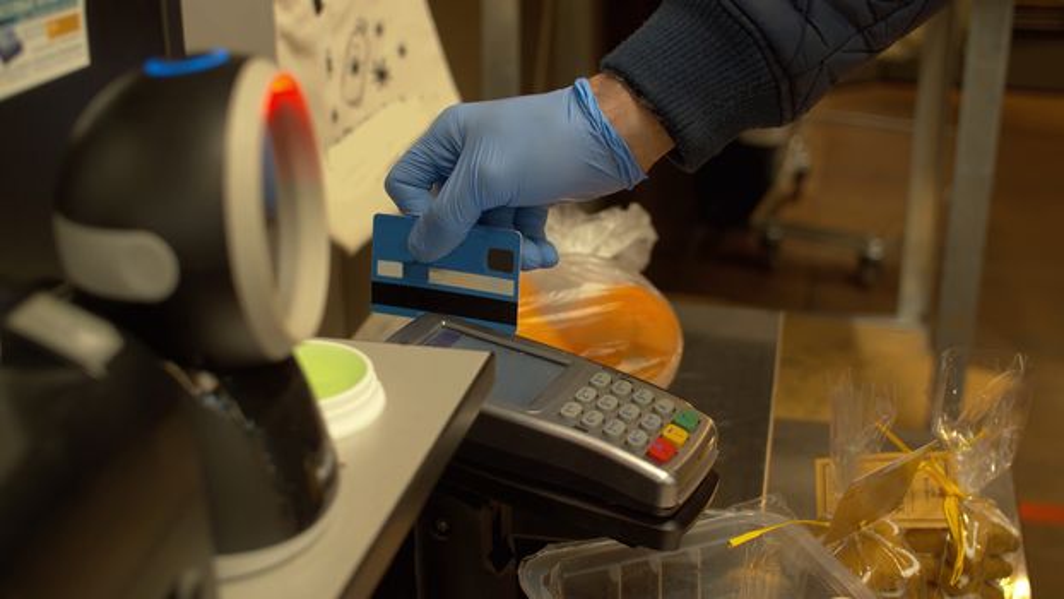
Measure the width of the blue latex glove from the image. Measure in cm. 8.9 cm
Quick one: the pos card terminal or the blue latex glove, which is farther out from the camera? the blue latex glove
